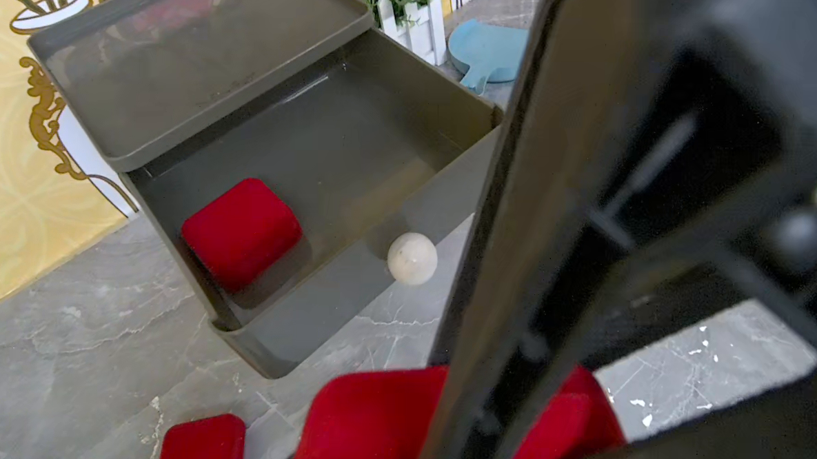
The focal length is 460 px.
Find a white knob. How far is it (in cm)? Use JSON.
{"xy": [411, 260], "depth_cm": 25.5}
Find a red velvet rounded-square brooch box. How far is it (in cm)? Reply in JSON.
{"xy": [240, 231], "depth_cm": 28.4}
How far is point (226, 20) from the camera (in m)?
0.36
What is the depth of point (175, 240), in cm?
27.2
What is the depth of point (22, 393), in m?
0.42
